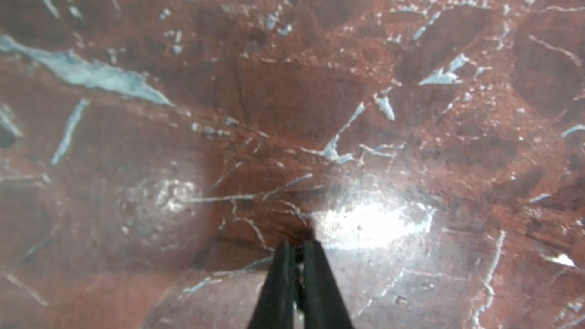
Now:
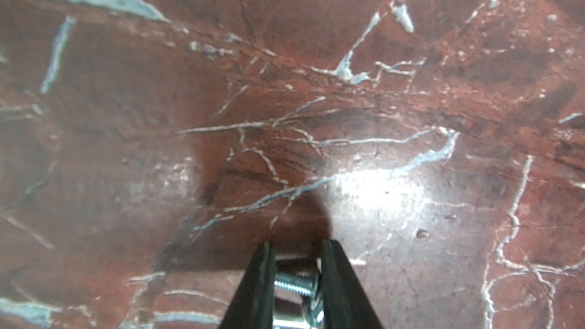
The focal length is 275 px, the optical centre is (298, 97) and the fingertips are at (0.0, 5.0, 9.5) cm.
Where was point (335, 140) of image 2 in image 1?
[320, 213]
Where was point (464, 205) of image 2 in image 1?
[441, 274]
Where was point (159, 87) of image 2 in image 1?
[161, 162]
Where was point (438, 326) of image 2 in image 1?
out of view
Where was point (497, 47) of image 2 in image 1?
[470, 135]
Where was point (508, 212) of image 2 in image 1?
[483, 282]
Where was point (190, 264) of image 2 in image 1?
[178, 323]
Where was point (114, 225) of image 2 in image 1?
[107, 285]
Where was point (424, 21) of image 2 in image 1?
[404, 110]
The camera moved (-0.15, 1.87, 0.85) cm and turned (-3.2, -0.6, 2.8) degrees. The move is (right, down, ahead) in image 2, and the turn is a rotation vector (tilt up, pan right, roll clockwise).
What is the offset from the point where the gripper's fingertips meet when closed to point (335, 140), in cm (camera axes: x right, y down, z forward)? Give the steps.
Same point in image 1: (320, 213)
Lens distortion: small, but non-square pixels can throw off triangulation
Estimated depth ≈ 8.9 cm
Right of the camera = (x − centre x) × depth / focal length = (335 − 298) × 8.9 / 275 = 1.2 cm
Down from the camera = (y − centre y) × depth / focal length = (140 − 97) × 8.9 / 275 = 1.4 cm
Offset = (right, down, depth) − fingertips = (1.2, 1.4, 8.9) − (0.0, 5.0, 9.5) = (1.2, -3.6, -0.6) cm
Between the fingers? no
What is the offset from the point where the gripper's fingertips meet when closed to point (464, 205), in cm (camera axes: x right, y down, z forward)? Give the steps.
Same point in image 1: (441, 274)
Lens distortion: small, but non-square pixels can throw off triangulation
Estimated depth ≈ 10.1 cm
Right of the camera ≈ 6.1 cm
Down from the camera ≈ 3.7 cm
Offset = (right, down, depth) − fingertips = (6.1, 3.7, 10.1) − (0.0, 5.0, 9.5) = (6.1, -1.3, 0.6) cm
Between the fingers? no
